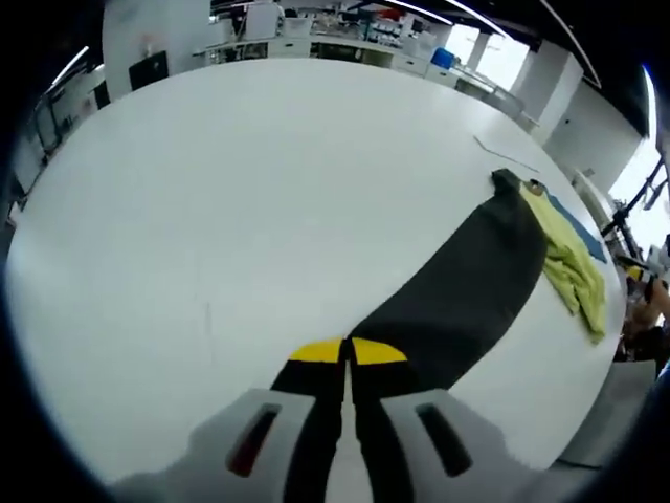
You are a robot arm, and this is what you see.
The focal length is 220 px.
The 3D distance between the spot at <446, 280> and the spot at <410, 215> comes to 7.5 cm.
The 3D distance between the spot at <214, 391> and the spot at <439, 218> comes to 25.4 cm.
The 3D distance between the spot at <205, 109> and the spot at <384, 265> comes to 41.6 cm.
Seen from the camera, the spot at <439, 218> lies further off than the spot at <446, 280> by about 4.7 cm.
Ranking the spot at <384, 265> and the spot at <410, 215> by depth, the farther comes out as the spot at <410, 215>.
Looking at the spot at <205, 109> and the spot at <396, 78>, the camera sits closer to the spot at <205, 109>.
